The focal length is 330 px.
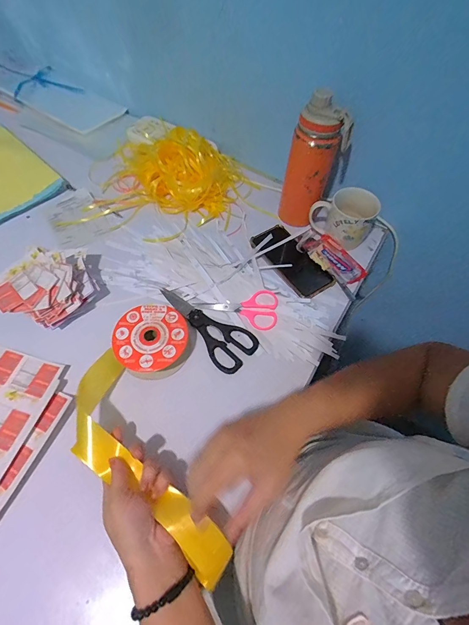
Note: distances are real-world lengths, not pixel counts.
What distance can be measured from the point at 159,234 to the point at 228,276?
0.18 metres

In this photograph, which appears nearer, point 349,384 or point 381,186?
point 349,384

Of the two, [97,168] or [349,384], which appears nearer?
[349,384]

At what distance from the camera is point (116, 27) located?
2.322 ft

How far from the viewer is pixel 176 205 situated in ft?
2.22

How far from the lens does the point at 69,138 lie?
2.616 feet

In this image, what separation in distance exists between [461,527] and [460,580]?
0.107 ft

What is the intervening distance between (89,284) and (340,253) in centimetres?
44.2

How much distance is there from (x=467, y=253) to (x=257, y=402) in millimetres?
467

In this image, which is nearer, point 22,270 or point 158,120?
point 22,270

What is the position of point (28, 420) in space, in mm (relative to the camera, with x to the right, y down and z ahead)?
(-286, 150, 452)

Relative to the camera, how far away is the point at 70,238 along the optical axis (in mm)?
629

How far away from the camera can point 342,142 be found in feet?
1.71

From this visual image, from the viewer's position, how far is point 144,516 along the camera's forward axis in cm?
33.9

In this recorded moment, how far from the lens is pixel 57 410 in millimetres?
454

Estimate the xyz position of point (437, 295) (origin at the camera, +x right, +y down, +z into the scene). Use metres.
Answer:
(0.456, -0.039, 0.732)

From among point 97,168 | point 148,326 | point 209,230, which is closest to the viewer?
point 148,326

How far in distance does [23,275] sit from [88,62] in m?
0.64

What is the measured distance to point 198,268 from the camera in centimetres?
57.9

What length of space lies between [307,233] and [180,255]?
0.830 ft

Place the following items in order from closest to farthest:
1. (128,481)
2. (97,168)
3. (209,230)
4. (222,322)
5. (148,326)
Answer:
1. (128,481)
2. (148,326)
3. (222,322)
4. (209,230)
5. (97,168)

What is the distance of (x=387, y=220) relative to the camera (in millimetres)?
650

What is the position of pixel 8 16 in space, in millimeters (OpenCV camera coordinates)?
(-578, -758, 832)
